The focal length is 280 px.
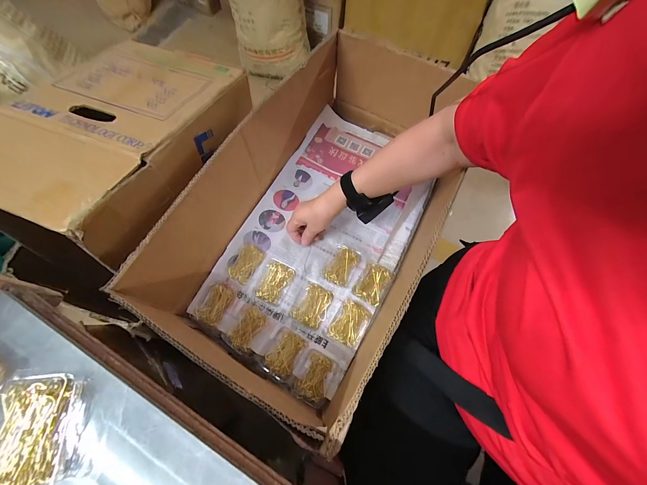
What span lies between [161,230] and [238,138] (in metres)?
0.181

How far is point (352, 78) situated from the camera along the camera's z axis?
0.609 metres

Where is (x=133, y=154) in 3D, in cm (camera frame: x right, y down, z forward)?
(-30.0, -13.9, 43.4)

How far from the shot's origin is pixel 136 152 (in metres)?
0.436

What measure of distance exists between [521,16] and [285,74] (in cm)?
114.3

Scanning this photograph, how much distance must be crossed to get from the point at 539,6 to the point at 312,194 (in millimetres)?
1232

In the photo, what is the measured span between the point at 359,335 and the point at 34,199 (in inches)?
20.61

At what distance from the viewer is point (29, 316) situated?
0.257 metres

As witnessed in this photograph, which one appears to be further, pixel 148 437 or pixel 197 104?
pixel 197 104

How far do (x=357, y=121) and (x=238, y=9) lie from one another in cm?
120.8

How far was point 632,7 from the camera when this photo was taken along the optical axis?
143 millimetres

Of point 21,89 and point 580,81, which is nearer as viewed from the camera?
point 580,81

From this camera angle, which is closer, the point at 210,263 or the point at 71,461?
the point at 71,461

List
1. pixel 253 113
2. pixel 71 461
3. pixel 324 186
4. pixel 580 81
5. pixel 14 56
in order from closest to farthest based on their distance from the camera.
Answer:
1. pixel 580 81
2. pixel 71 461
3. pixel 253 113
4. pixel 324 186
5. pixel 14 56

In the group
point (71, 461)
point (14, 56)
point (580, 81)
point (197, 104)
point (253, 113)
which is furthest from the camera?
point (14, 56)

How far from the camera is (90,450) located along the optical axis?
21.8 cm

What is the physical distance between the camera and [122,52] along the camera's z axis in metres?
0.581

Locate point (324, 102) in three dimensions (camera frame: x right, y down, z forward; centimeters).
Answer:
(0.2, -34.5, 67.9)

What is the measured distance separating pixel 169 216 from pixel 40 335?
179mm

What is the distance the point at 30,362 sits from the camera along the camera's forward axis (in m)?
0.244

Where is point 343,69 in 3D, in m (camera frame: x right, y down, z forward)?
(0.044, -0.380, 0.604)

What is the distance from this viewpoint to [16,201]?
38.0 cm

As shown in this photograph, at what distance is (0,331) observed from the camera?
0.822ft
